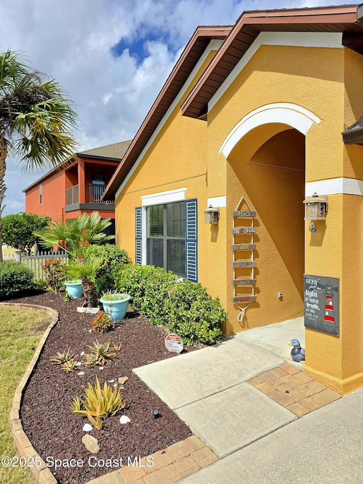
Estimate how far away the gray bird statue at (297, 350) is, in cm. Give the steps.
Edge pixels: (295, 338), (299, 362)
True span ≈ 36.2 cm
Apparent span = √((299 - 295)² + (362 - 338)²) = 24 px
Focal length ≈ 310 px
Distance = focal length · true span / apparent span = 310 · 36.2 / 24 = 467.6 cm
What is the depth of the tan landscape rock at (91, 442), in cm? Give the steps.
Edge pixels: (82, 436), (99, 450)
True span ≈ 21.6 cm
Apparent span = √((99 - 82)² + (450 - 436)²) = 22 px
Distance = focal length · true span / apparent span = 310 · 21.6 / 22 = 304.4 cm
